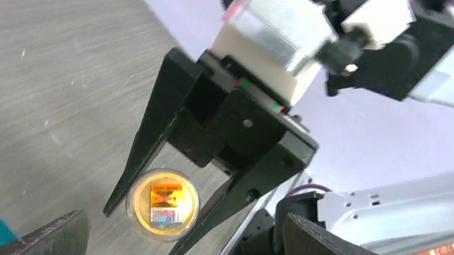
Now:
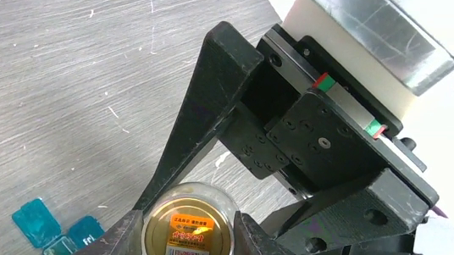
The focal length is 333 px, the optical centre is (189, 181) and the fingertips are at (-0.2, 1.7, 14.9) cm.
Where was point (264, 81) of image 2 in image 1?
[200, 88]
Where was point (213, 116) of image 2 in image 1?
[170, 113]
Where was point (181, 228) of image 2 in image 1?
[160, 193]
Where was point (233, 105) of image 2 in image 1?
[182, 105]
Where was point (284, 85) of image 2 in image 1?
[215, 89]
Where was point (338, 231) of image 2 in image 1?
[265, 180]
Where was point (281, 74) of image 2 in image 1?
[214, 80]
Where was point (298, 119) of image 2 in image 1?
[228, 110]
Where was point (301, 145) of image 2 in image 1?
[232, 128]
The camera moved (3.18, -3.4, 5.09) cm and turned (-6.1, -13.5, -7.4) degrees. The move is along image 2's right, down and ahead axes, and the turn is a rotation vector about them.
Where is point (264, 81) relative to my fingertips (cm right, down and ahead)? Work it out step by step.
In image 1: (200, 88)
Lens distortion: small
Corrected for the turn = (200, 88) rotated by (6.1, 13.5, 7.4) degrees = (298, 51)
Disparity in x = 298 − 264 = 34 px
Pixels from centre = 298 − 189 = 109 px
Depth = (focal length × move right − pixels from centre × move ahead) ÷ disparity = (333 × 3.18 − 109 × 5.09) ÷ 34 = (1058.94 − 554.81) ÷ 34 = 504.13 ÷ 34 = 14.8 cm
Right of the camera = (x − centre x) × depth ÷ focal length = (264 − 189) × 14.8 ÷ 333 = 3.3 cm
Down from the camera = (y − centre y) × depth ÷ focal length = (81 − 181) × 14.8 ÷ 333 = -4.4 cm
Offset = (right, down, depth) − fingertips = (3.3, -4.4, 14.8) − (-0.2, 1.7, 14.9) = (3.5, -6.1, -0.1) cm
Between the fingers? no
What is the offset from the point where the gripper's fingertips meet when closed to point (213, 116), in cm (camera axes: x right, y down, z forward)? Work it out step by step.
In image 1: (170, 113)
Lens distortion: small
Corrected for the turn = (170, 113) rotated by (6.1, 13.5, 7.4) degrees = (261, 77)
Disparity in x = 261 − 213 = 48 px
Pixels from centre = 261 − 189 = 72 px
Depth = (focal length × move right − pixels from centre × move ahead) ÷ disparity = (333 × 3.18 − 72 × 5.09) ÷ 48 = (1058.94 − 366.48) ÷ 48 = 692.46 ÷ 48 = 14.4 cm
Right of the camera = (x − centre x) × depth ÷ focal length = (213 − 189) × 14.4 ÷ 333 = 1.0 cm
Down from the camera = (y − centre y) × depth ÷ focal length = (116 − 181) × 14.4 ÷ 333 = -2.8 cm
Offset = (right, down, depth) − fingertips = (1.0, -2.8, 14.4) − (-0.2, 1.7, 14.9) = (1.2, -4.5, -0.5) cm
Between the fingers? no
